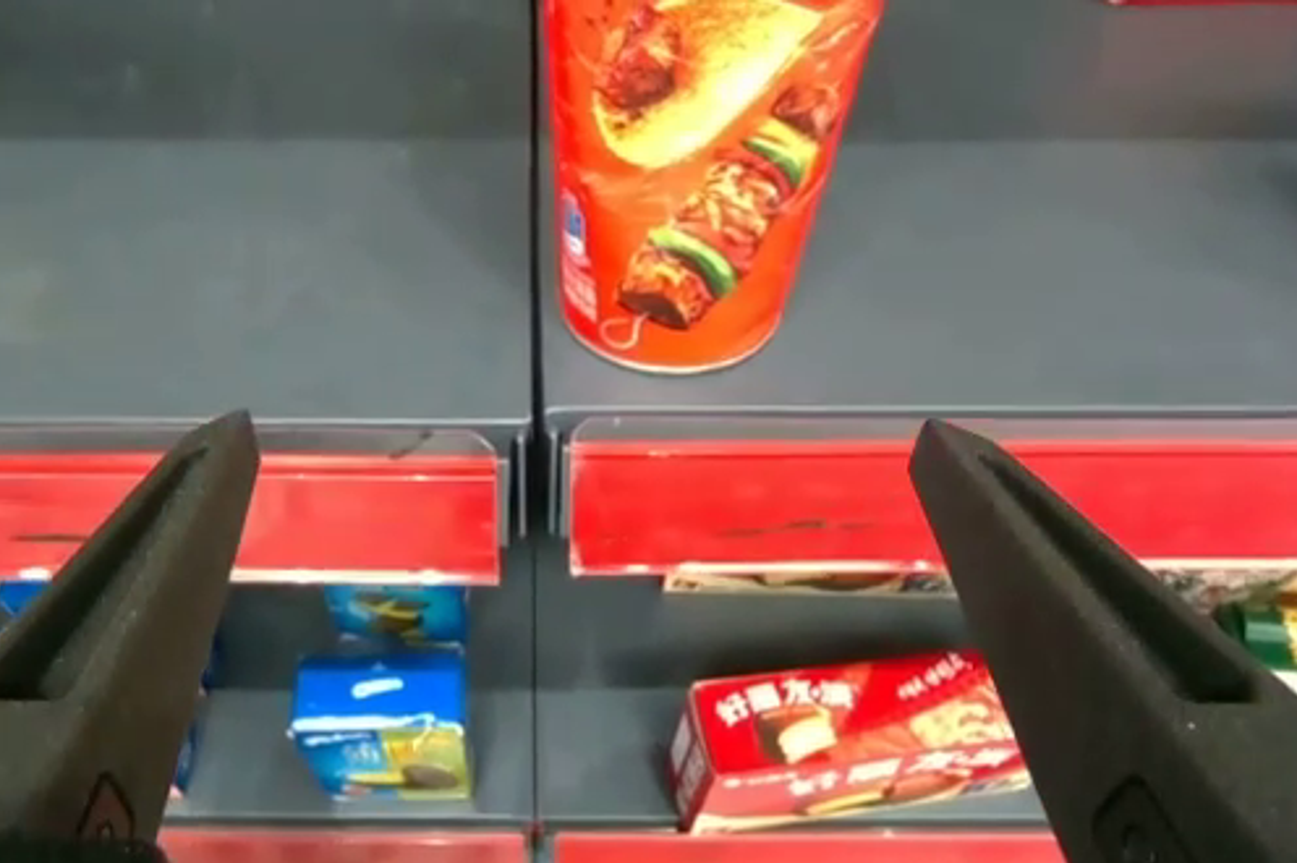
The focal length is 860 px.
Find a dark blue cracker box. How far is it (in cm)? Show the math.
Position in the image: (380, 704)
Edge pixels: (291, 731), (463, 722)
Size in pixels = √((463 − 291)² + (731 − 722)²) = 172 px
Actual size ≈ 9.7 cm
Distance = focal length × actual size ÷ size in pixels = 860 × 9.7 ÷ 172 = 48.5 cm
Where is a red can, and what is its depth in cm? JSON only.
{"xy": [704, 87], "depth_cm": 18.7}
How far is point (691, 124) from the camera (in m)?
0.193
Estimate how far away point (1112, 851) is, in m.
0.082
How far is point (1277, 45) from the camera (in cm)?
35.4
